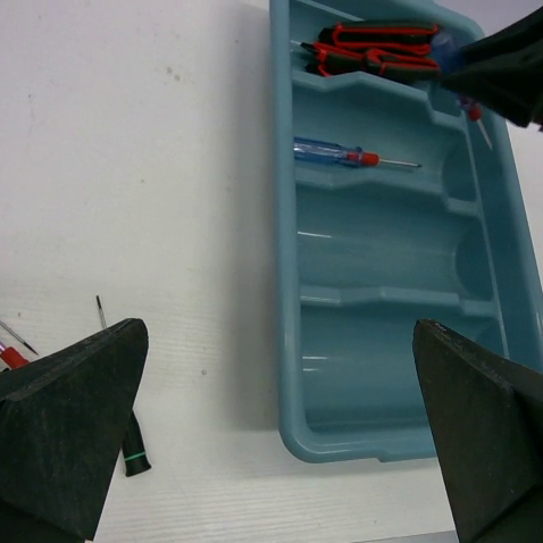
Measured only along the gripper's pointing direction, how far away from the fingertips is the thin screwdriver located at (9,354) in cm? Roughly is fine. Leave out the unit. 8
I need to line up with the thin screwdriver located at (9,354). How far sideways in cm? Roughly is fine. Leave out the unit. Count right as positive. -20
